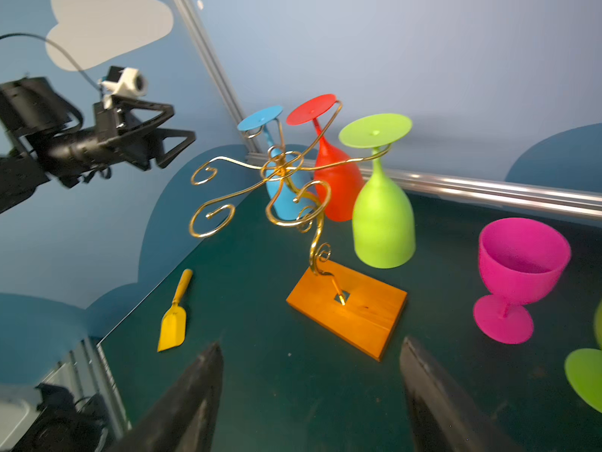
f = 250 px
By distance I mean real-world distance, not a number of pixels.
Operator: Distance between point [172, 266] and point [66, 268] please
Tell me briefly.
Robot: Estimated: 10.5 in.
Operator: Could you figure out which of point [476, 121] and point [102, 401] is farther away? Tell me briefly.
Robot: Point [102, 401] is farther.
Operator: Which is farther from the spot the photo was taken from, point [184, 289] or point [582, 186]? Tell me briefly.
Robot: Looks like point [184, 289].
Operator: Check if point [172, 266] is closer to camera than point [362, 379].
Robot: no
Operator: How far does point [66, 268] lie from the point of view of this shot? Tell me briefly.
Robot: About 27.0 in from the camera.
